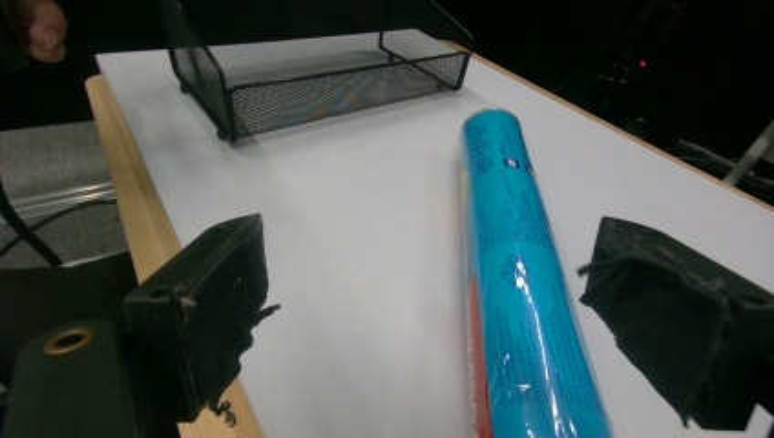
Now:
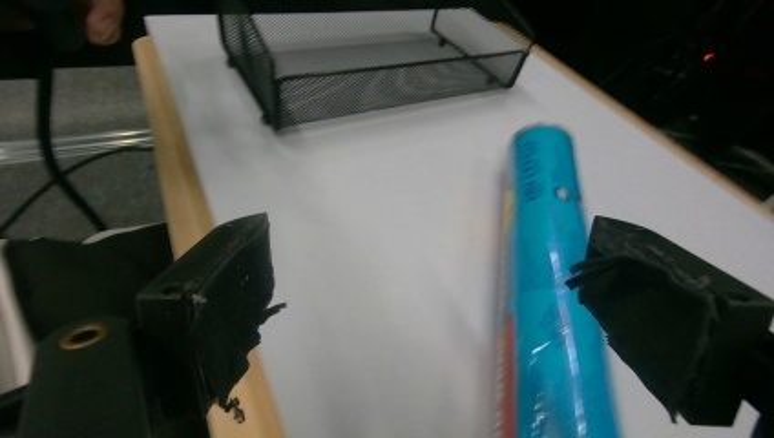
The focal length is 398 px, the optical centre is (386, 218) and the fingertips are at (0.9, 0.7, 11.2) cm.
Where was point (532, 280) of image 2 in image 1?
[491, 238]
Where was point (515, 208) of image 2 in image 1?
[470, 183]
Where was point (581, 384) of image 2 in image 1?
[548, 340]
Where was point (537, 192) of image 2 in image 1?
[489, 165]
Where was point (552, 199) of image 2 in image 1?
[503, 168]
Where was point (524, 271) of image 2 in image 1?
[483, 231]
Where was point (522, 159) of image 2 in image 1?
[473, 140]
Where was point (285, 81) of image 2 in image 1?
[237, 90]
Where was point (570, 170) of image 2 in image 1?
[518, 144]
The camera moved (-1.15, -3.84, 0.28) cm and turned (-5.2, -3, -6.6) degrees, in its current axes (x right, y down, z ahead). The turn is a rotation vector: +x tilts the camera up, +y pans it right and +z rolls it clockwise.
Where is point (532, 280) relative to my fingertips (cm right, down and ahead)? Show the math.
In image 1: (491, 238)
Lens distortion: small
With the camera's turn undone = (491, 238) rotated by (5.2, 3, 6.6) degrees = (512, 215)
Parallax in y = 215 - 280 = -65 px
Pixels from centre = 215 - 218 = -3 px
Depth = (focal length * move down - pixels from centre * move ahead) / parallax = (398 * (-3.84) - (-3) * 0.28) / (-65) = (-1528.32 - (-0.84)) / (-65) = -1527.48 / (-65) = 23.5 cm
Right of the camera = (x - centre x) * depth / focal length = (532 - 386) * 23.5 / 398 = 8.6 cm
Down from the camera = (y - centre y) * depth / focal length = (280 - 218) * 23.5 / 398 = 3.7 cm
Offset = (right, down, depth) - fingertips = (8.6, 3.7, 23.5) - (0.9, 0.7, 11.2) = (7.7, 3.0, 12.3) cm
Would closing now pinch that exact spot? no
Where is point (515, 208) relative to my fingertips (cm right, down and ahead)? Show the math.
In image 1: (470, 183)
Lens distortion: small
With the camera's turn undone = (470, 183) rotated by (5.2, 3, 6.6) degrees = (499, 157)
Parallax in y = 157 - 208 = -51 px
Pixels from centre = 157 - 218 = -61 px
Depth = (focal length * move down - pixels from centre * move ahead) / parallax = (398 * (-3.84) - (-61) * 0.28) / (-51) = (-1528.32 - (-17.08)) / (-51) = -1511.24 / (-51) = 29.6 cm
Right of the camera = (x - centre x) * depth / focal length = (515 - 386) * 29.6 / 398 = 9.6 cm
Down from the camera = (y - centre y) * depth / focal length = (208 - 218) * 29.6 / 398 = -0.7 cm
Offset = (right, down, depth) - fingertips = (9.6, -0.7, 29.6) - (0.9, 0.7, 11.2) = (8.7, -1.4, 18.4) cm
Would closing now pinch that exact spot? no
